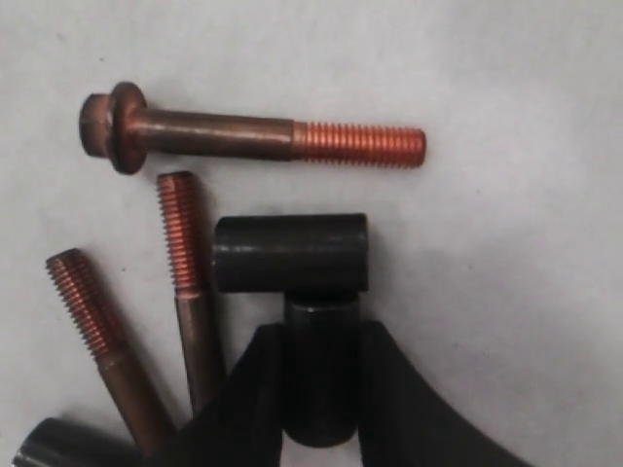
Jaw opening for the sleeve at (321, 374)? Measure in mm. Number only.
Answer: 15
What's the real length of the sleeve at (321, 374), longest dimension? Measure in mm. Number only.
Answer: 35
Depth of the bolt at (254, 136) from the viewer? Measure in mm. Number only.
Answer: 105
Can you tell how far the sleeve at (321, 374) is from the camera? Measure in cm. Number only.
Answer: 10.1
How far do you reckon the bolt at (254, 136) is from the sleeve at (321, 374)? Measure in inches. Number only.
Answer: 2.1
